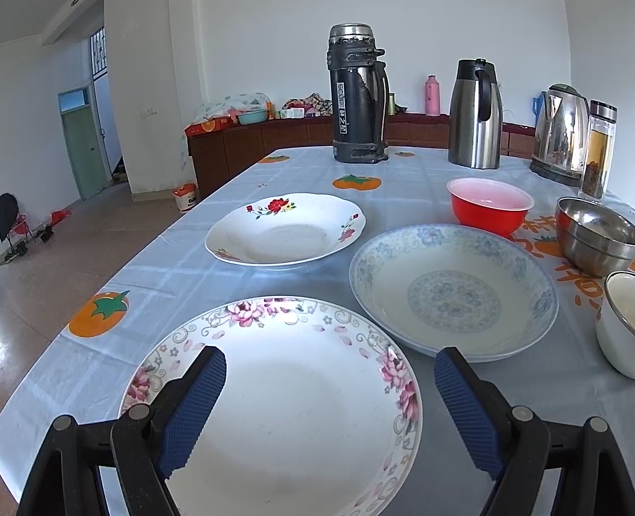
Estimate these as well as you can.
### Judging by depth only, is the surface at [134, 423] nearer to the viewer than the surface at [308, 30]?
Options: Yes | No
Yes

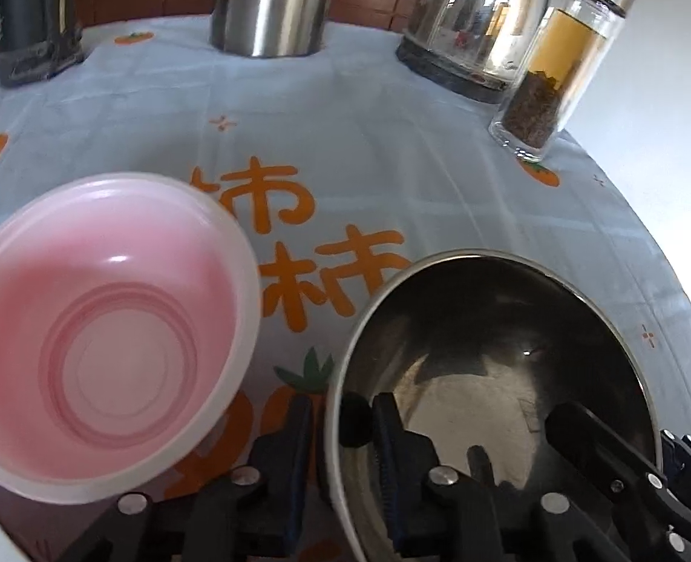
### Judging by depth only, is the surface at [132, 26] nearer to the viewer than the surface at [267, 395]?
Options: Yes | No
No

